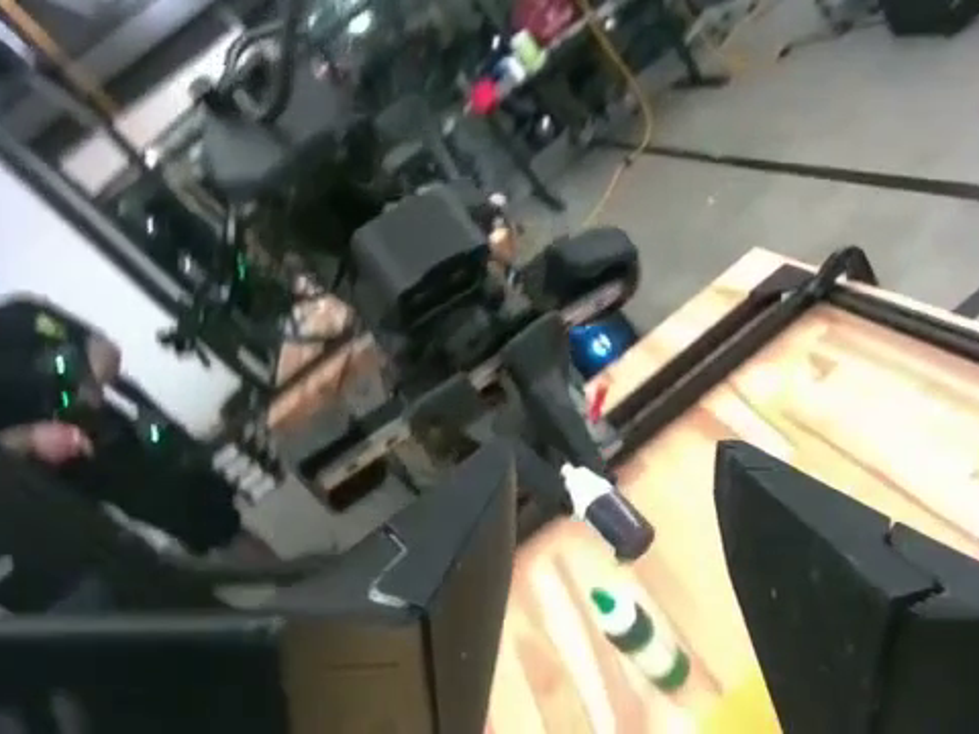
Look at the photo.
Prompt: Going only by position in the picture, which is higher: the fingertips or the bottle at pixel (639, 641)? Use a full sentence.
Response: The fingertips are higher in the picture.

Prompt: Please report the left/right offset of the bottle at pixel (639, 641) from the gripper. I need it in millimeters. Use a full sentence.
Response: Lining my fingers up with the bottle at pixel (639, 641) takes a sideways move of 44 millimeters right.

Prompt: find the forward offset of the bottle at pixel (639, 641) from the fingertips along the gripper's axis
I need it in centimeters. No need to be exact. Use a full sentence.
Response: The remaining forward travel before the fingers are even with the bottle at pixel (639, 641) is 29 centimeters.

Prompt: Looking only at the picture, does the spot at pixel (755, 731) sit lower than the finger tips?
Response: Yes.

